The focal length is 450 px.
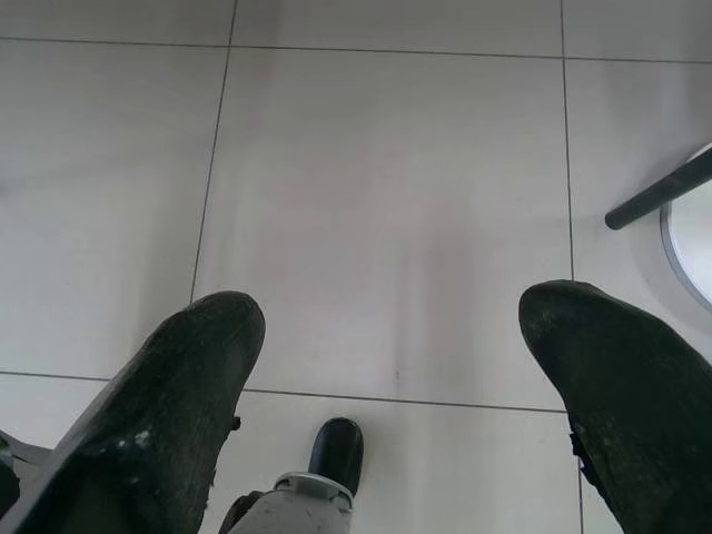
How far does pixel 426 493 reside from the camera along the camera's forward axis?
1.972ft

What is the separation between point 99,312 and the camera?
0.684 metres

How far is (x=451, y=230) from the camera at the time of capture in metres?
0.686

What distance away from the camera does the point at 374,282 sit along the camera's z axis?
26.48 inches

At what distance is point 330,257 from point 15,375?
19.37 inches

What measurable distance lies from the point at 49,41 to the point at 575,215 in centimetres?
99.7

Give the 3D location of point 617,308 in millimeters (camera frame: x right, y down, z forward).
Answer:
(45, 9, 78)

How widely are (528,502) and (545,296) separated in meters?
0.624

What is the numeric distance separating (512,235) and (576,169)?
0.154m

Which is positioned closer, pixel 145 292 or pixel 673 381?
pixel 673 381

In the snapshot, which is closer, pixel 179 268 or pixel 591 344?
pixel 591 344

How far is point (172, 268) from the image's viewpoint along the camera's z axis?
695 mm

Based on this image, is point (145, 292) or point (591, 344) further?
point (145, 292)

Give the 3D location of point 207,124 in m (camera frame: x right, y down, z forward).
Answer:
(-0.253, -0.227, 0.766)

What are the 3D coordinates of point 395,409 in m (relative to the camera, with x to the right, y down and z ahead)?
(0.054, 0.213, 0.634)

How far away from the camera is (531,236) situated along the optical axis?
0.681 meters

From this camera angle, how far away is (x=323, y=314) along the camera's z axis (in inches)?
26.23

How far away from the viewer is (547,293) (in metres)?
0.090

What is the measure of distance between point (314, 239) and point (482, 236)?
0.254 meters

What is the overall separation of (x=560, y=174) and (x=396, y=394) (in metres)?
0.423

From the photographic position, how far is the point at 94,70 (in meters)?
0.840
